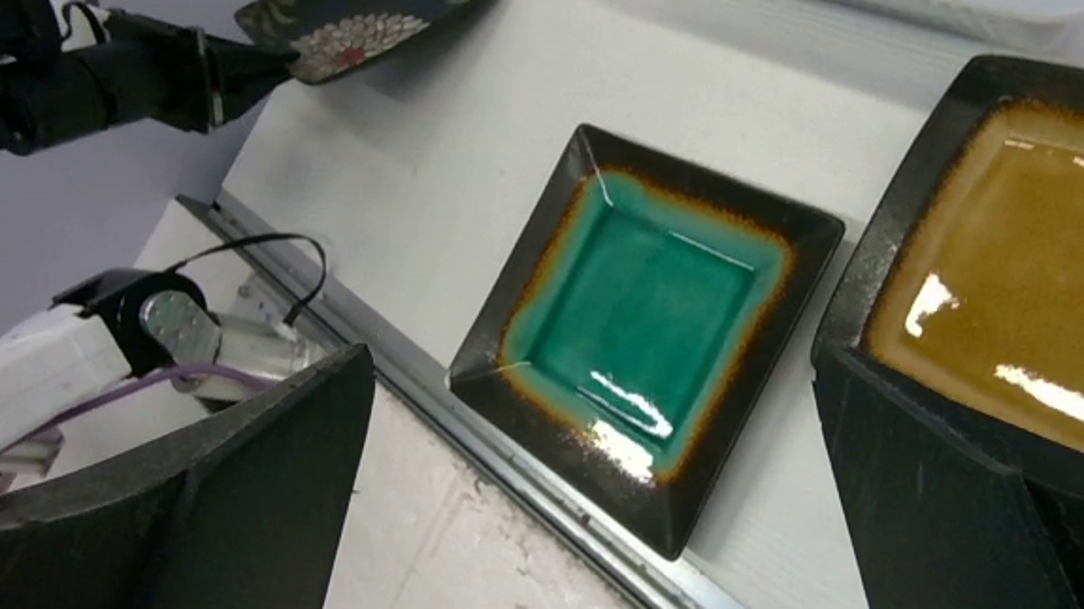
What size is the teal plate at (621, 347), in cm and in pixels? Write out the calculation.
Real span ≈ 20.3 cm
Opposite edges: (559, 473), (712, 172)
Apparent span = √((712 − 559)² + (473 − 172)²) = 338 px
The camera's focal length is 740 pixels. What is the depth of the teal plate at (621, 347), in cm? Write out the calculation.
Distance from the camera = focal length × real span / apparent span = 740 × 20.3 / 338 = 44.4 cm
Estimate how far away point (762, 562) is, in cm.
39.0
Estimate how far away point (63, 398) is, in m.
0.469
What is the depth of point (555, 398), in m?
0.471
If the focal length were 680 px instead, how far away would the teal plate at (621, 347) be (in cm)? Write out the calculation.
Distance from the camera = focal length × real span / apparent span = 680 × 20.3 / 338 = 40.8 cm
